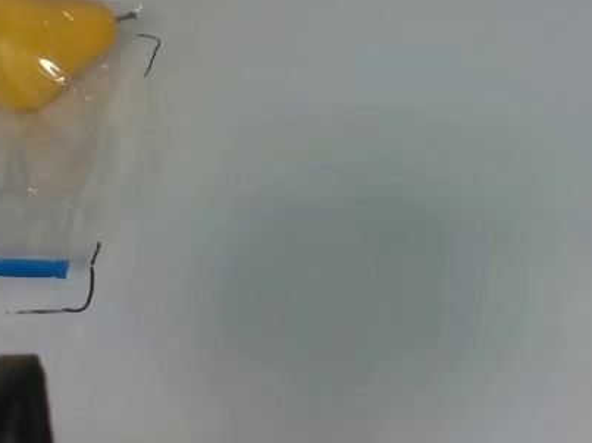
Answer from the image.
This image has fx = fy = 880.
### How much distance lies between the bag @ column 11, row 147 and the spot at pixel column 37, row 189, point to point (centimeters)?
4.1

### Would the spot at pixel column 240, row 173 be more than 71 centimeters from the camera in this shot? Return a boolean.
false

